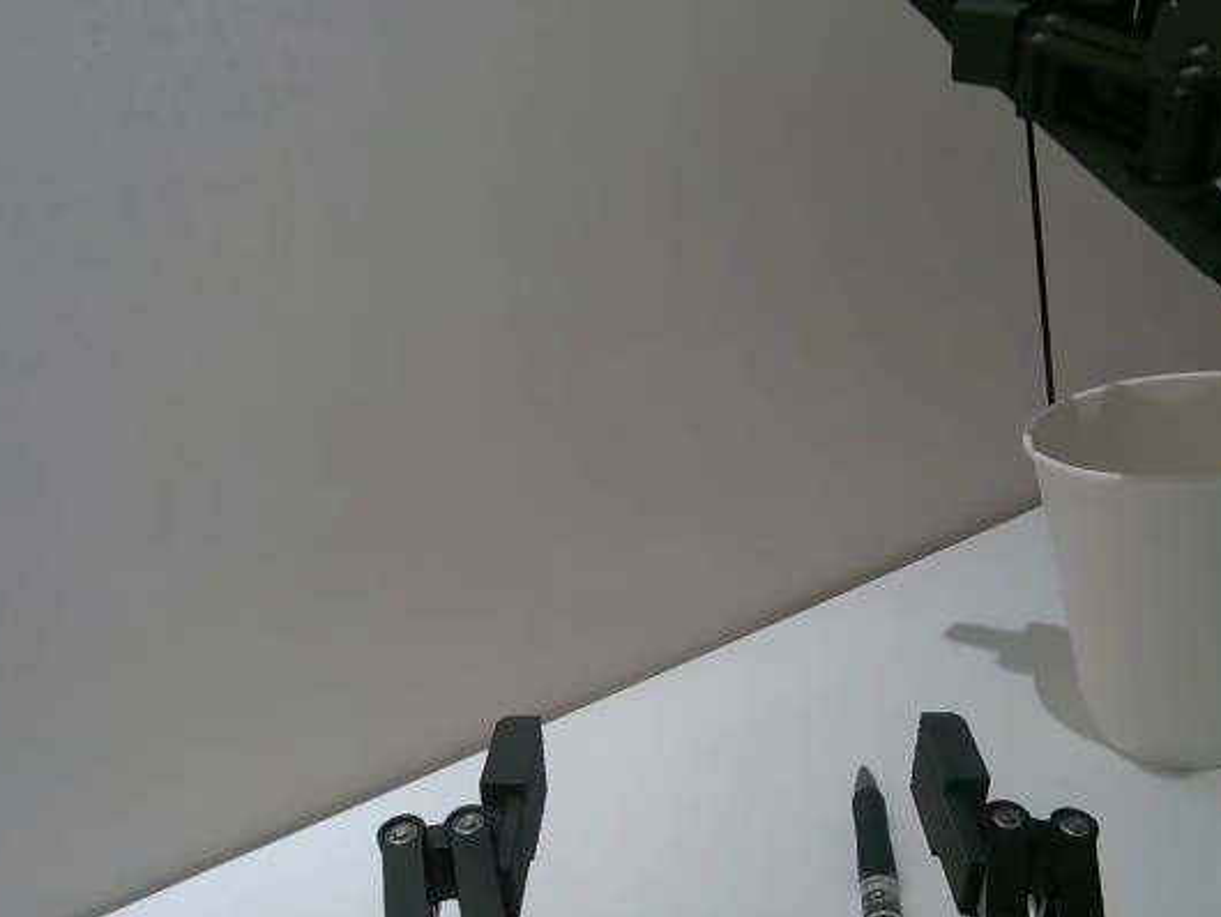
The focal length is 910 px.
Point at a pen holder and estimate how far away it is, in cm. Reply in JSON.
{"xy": [1185, 579], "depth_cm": 27.0}
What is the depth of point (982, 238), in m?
0.434
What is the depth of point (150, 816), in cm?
36.6
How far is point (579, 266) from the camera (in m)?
0.364
